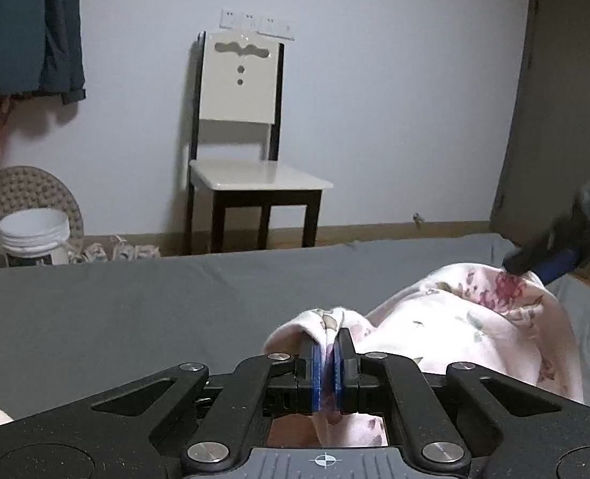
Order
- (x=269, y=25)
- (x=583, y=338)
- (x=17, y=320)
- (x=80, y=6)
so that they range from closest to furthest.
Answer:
(x=17, y=320), (x=583, y=338), (x=80, y=6), (x=269, y=25)

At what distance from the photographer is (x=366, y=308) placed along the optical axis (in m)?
0.475

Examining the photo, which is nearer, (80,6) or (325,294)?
(325,294)

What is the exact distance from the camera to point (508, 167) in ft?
8.159

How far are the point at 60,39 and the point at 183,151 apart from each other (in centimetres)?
67.7

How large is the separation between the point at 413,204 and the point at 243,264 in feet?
6.110

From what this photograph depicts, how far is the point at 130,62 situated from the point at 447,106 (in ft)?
5.433

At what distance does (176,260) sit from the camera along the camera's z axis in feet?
1.698

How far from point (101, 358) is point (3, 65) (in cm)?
97.0

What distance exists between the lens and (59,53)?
1.047m

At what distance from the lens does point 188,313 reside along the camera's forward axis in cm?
41.4

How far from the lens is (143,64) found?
53.16 inches

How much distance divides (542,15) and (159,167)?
2.543m

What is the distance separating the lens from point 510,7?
80.79 inches

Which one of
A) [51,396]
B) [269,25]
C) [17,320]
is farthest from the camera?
[269,25]

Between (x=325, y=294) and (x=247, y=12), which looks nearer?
(x=325, y=294)

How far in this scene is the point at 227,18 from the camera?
142.3 cm

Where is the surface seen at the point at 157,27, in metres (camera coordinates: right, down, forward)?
(-0.523, -0.784, 1.317)

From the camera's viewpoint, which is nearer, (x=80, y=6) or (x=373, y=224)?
(x=80, y=6)

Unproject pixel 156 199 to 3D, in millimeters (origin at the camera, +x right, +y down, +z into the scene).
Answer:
(-561, -159, 1582)

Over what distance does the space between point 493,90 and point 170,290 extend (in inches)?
97.02

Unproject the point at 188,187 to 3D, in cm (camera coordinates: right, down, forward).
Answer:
(-41.7, -20.2, 155.5)

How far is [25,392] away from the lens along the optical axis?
0.855ft
